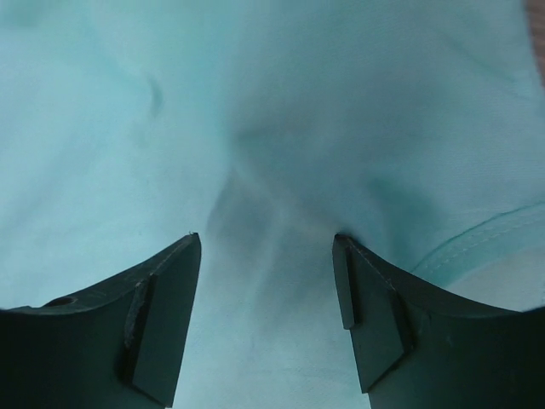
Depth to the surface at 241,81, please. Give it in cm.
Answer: 14.4 cm
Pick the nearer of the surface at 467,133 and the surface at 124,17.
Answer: the surface at 467,133
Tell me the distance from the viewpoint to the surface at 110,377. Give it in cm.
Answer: 7.1 cm
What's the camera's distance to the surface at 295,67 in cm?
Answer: 13.4 cm
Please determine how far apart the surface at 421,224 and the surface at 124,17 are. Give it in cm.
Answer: 15.6 cm
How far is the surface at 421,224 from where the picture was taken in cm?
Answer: 13.5 cm
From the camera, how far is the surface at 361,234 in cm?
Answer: 14.3 cm
